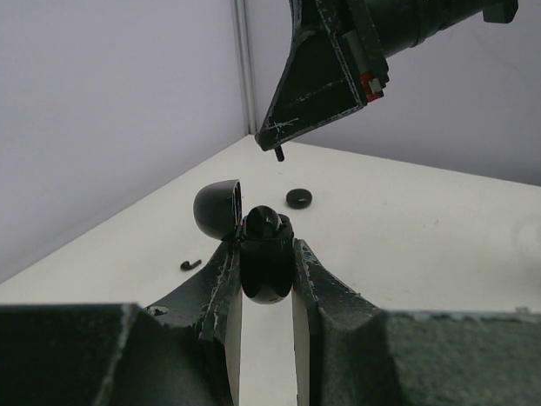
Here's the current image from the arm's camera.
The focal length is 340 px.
Prompt: Given the surface at (295, 182) and the surface at (82, 389), return the one farther from the camera.
Response: The surface at (295, 182) lies farther out.

Prompt: From the camera's point of view, which is nearer: the surface at (62, 63) or the surface at (244, 383)?
Response: The surface at (244, 383) sits closer.

Prompt: Out of the surface at (525, 146) and the surface at (50, 142), which one is the farther away?
Response: It would be the surface at (525, 146).

Prompt: How far does the surface at (169, 217) lie from the point of view of this shot in inches?
Response: The camera is 25.1 inches from the surface at (169, 217).

Prompt: What's the 3D distance the surface at (295, 182) to the surface at (82, 389) in inches?
Response: About 27.2 inches.

